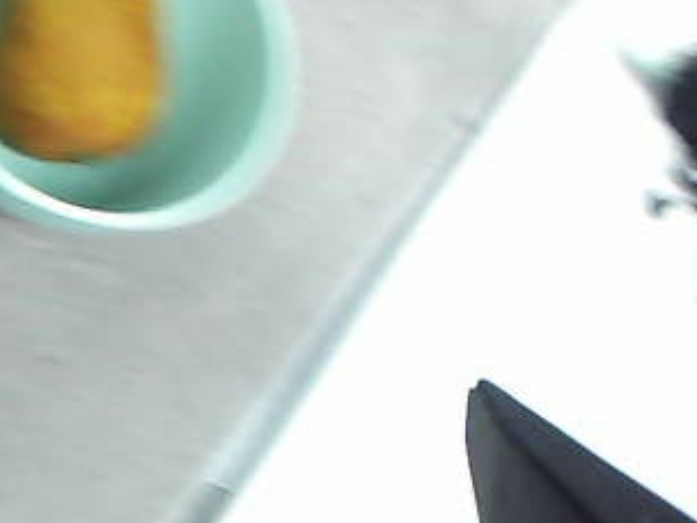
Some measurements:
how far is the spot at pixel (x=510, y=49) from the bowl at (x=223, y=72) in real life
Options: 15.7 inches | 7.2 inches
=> 7.2 inches
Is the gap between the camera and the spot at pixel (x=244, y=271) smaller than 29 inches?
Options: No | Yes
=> Yes
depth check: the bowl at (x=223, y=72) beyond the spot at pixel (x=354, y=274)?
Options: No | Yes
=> No
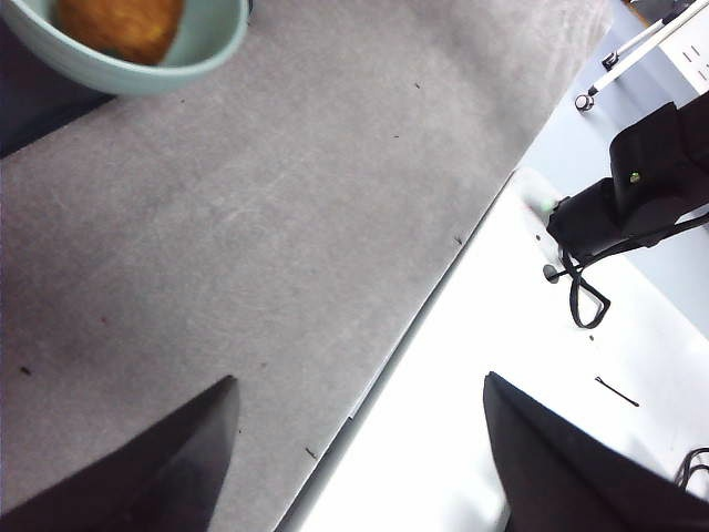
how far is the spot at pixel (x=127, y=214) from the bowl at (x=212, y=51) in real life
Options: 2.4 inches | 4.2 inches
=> 4.2 inches
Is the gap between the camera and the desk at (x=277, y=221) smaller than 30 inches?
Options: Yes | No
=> Yes
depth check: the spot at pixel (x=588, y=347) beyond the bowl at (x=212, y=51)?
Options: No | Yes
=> Yes
